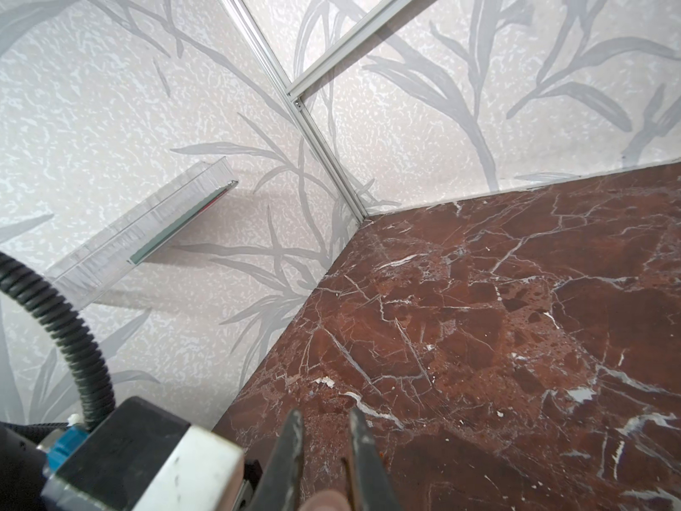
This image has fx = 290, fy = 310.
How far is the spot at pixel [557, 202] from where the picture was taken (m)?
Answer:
about 0.513 m
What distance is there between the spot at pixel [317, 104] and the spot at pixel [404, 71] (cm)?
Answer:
about 25.2 cm
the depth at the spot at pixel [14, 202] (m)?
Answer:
about 0.440 m
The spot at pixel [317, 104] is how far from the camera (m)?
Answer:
about 0.761 m
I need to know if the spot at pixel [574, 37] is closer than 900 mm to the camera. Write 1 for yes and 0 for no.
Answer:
1
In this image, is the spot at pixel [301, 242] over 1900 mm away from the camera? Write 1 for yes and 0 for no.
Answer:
0
